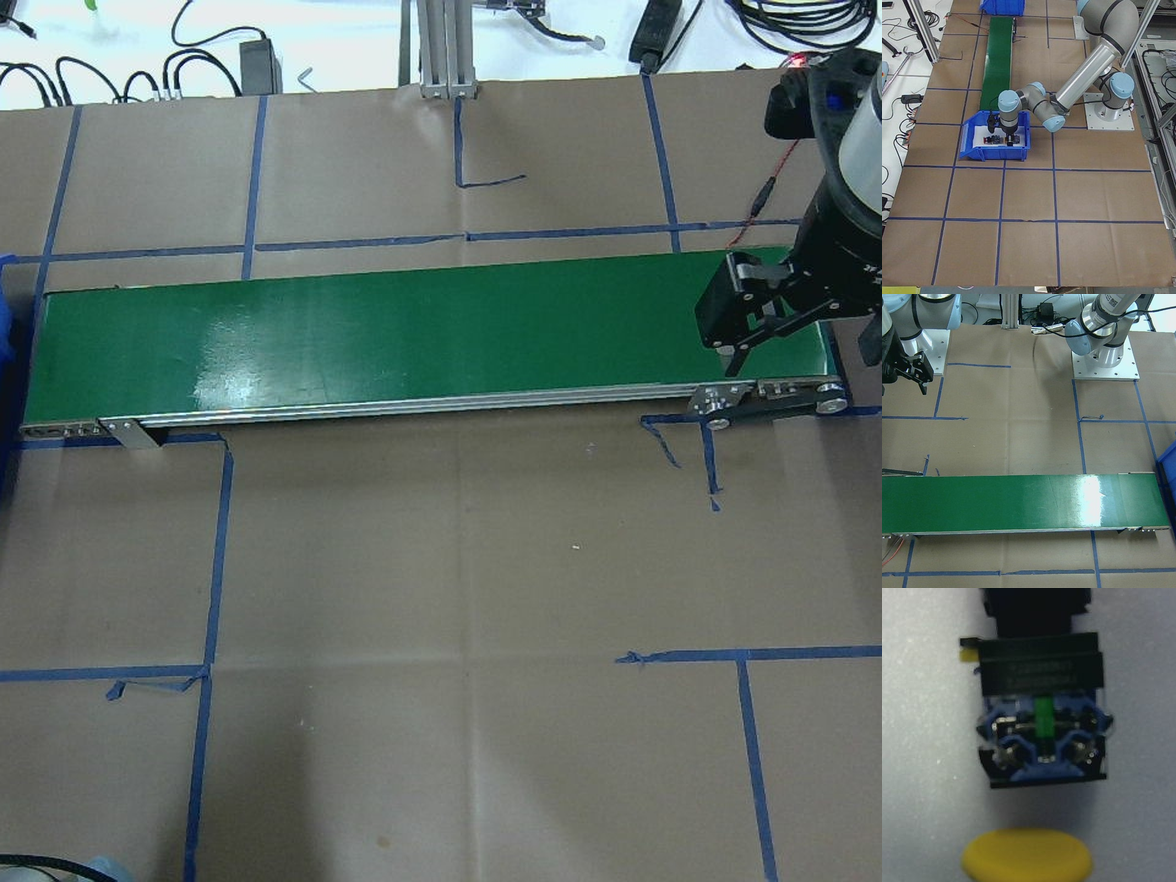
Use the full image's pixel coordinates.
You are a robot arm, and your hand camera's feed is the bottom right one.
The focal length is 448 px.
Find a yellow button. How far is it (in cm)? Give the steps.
Position in the image: (1025, 863)
Edge pixels: (960, 862), (1092, 862)
Apparent size = 1092 - 960 = 132 px
True size ≈ 3.9 cm
Distance from the camera = focal length × true size / apparent size = 448 × 3.9 / 132 = 13.2 cm
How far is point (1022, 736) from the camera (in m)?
0.12
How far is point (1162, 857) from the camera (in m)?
0.16
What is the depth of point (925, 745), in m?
0.15
